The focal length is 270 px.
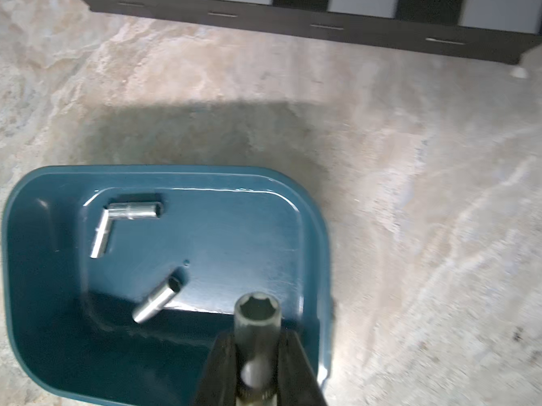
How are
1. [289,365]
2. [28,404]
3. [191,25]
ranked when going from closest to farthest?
[289,365]
[191,25]
[28,404]

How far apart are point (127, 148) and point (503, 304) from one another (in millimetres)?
327

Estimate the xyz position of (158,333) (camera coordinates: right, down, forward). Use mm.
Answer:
(-105, 113, 252)

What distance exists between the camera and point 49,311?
9.19 inches

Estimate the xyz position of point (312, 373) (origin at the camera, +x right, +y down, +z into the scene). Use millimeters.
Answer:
(10, 41, 73)

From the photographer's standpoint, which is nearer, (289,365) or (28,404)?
(289,365)

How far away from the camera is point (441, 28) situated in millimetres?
176

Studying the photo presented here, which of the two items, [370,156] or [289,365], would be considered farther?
[370,156]

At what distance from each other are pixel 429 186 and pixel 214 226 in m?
0.172

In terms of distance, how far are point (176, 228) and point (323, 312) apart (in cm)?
13.8

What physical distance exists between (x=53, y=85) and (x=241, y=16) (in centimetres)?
18.4

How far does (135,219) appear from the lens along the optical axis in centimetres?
24.1

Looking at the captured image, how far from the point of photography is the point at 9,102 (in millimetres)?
239

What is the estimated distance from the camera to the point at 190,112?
0.226 metres

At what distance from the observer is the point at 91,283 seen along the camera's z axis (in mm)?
254

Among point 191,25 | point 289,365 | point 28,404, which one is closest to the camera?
point 289,365

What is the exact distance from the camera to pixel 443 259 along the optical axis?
22.3cm

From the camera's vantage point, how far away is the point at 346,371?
242 millimetres

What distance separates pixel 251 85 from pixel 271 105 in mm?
22

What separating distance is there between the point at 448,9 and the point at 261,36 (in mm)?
125

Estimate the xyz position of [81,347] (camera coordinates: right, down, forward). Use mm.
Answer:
(-169, 120, 236)

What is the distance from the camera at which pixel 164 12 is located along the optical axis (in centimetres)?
20.6

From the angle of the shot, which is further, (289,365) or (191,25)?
(191,25)
